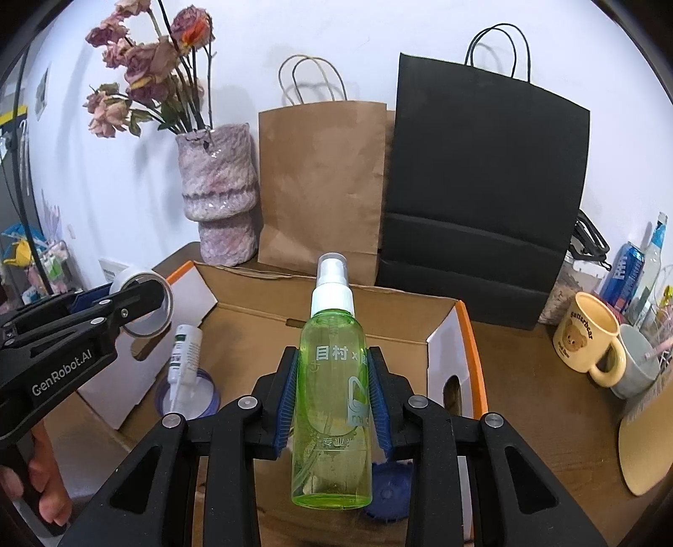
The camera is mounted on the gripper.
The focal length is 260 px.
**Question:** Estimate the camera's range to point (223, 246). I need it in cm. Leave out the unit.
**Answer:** 39.9

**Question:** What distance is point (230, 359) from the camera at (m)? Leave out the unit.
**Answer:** 0.259

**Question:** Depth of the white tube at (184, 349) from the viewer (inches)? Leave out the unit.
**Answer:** 8.1

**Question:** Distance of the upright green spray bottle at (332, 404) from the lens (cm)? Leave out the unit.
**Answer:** 8.8

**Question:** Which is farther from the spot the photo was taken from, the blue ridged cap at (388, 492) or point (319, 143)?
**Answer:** point (319, 143)

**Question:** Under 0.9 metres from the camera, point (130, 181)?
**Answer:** Yep

